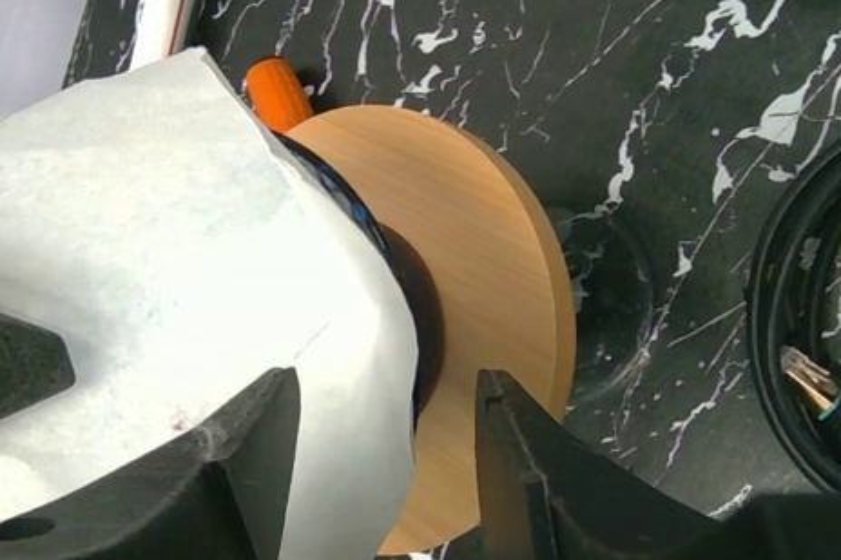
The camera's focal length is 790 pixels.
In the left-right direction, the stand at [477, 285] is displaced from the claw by 2 centimetres to the right.
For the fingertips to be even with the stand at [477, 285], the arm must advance 4 centimetres.
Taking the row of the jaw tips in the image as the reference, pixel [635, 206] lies above it.
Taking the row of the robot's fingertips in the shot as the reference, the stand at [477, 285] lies above it.
